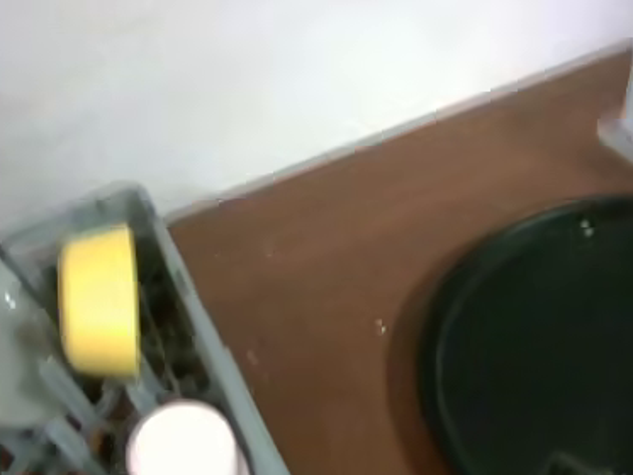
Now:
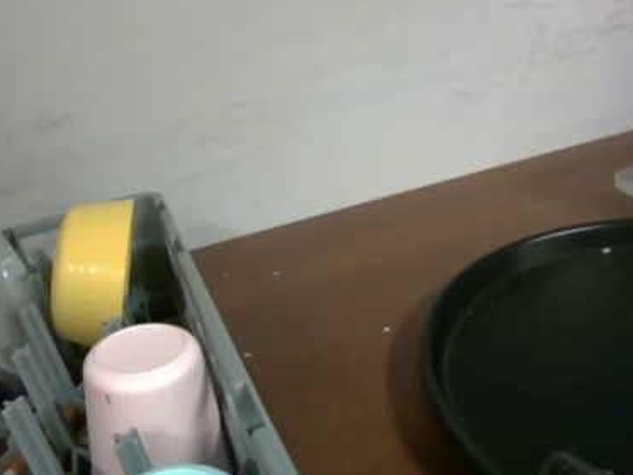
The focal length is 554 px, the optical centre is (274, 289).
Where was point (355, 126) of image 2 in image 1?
[337, 77]
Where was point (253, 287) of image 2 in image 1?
[247, 270]
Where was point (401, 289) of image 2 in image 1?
[392, 274]
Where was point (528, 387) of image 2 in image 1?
[513, 398]
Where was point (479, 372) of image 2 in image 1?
[469, 380]
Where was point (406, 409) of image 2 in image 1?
[405, 422]
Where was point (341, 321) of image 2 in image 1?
[338, 315]
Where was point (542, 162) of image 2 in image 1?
[526, 95]
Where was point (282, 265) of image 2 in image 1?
[272, 241]
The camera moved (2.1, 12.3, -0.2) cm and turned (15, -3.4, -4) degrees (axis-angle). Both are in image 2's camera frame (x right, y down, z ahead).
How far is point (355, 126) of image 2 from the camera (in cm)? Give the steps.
Match in image 1: (337, 77)
Lens distortion: small
With the camera's turn undone = (337, 77) rotated by (-15, 3.4, 4) degrees = (375, 236)
Shift in y = 236 - 126 = 110 px
Pixels from centre = 236 - 289 = -53 px
Depth = (focal length · move down - pixels from centre · move ahead) / shift = (554 · 12.3 - (-53) · (-0.2)) / 110 = (6814.2 - 10.6) / 110 = 6803.6 / 110 = 61.9 cm
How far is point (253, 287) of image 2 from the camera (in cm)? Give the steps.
Match in image 1: (247, 270)
Lens distortion: small
With the camera's turn undone = (247, 270) rotated by (-15, 3.4, 4) degrees = (276, 416)
Shift in y = 416 - 287 = 129 px
Pixels from centre = 416 - 289 = 127 px
Depth = (focal length · move down - pixels from centre · move ahead) / shift = (554 · 12.3 - 127 · (-0.2)) / 129 = (6814.2 - (-25.4)) / 129 = 6839.6 / 129 = 53.0 cm
